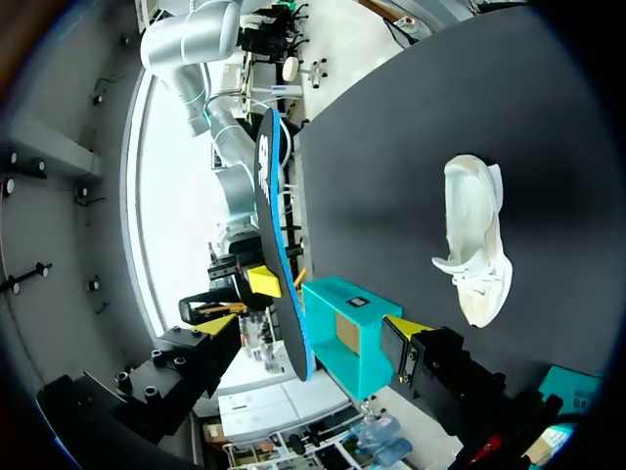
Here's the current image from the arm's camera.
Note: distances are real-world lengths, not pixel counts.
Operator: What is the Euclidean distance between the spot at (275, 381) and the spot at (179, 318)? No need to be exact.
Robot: About 1.9 m.
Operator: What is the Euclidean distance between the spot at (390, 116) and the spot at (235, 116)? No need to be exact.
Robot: About 3.2 m.
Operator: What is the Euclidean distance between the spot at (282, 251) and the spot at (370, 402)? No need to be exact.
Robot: About 2.8 m.
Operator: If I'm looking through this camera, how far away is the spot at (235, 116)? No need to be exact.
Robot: About 2.7 m.
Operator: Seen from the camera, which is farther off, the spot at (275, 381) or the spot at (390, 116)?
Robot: The spot at (275, 381).
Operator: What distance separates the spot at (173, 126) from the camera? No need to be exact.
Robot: About 2.3 m.
